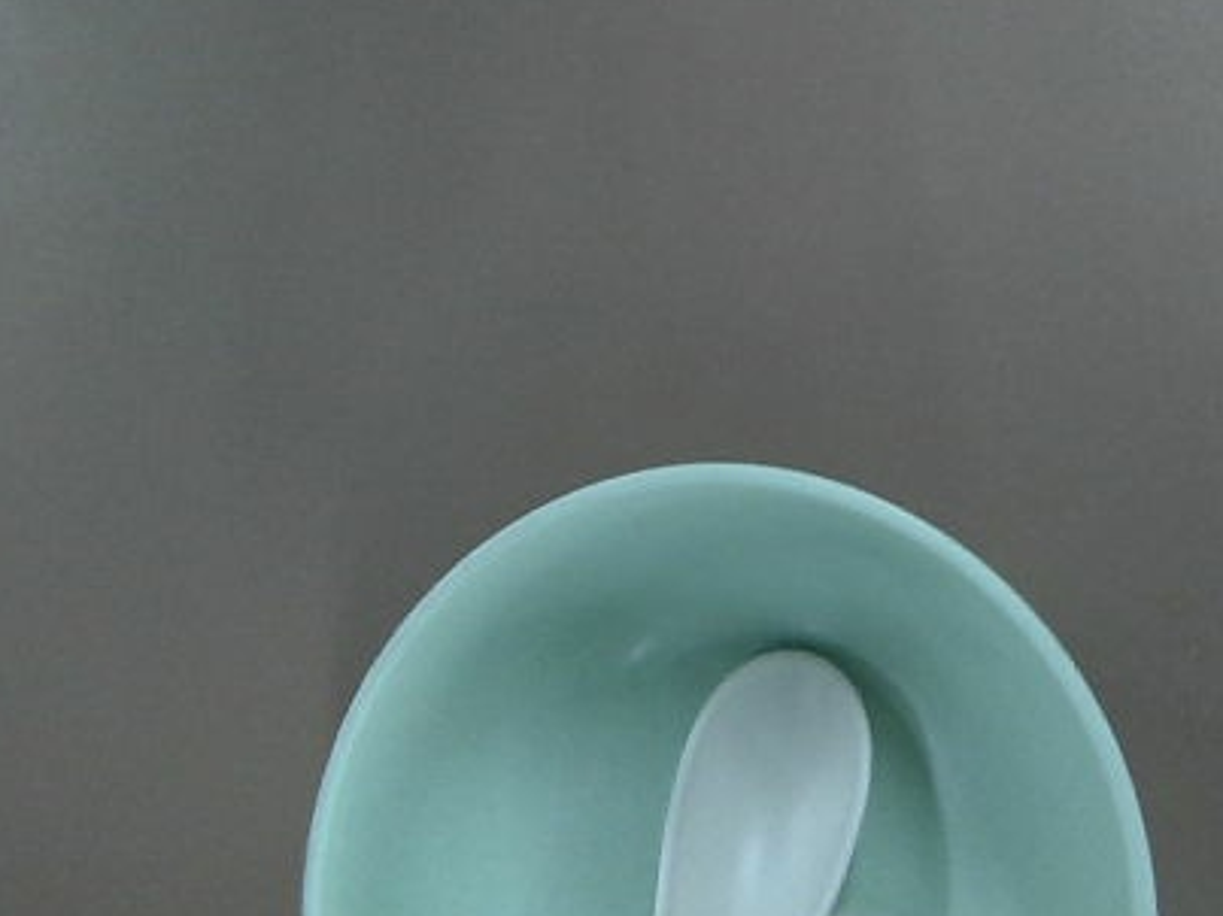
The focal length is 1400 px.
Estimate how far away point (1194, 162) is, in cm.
28.6
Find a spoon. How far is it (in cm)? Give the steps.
Position in the image: (769, 796)
Opposite edges: (666, 826), (844, 862)
Size in pixels = √((844 − 666)² + (862 − 826)²) = 182 px
Physical size ≈ 3.4 cm
Distance = focal length × physical size / size in pixels = 1400 × 3.4 / 182 = 26.2 cm
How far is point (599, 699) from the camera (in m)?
0.267
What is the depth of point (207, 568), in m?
0.307
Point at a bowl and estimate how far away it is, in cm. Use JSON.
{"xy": [511, 735], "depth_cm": 25.8}
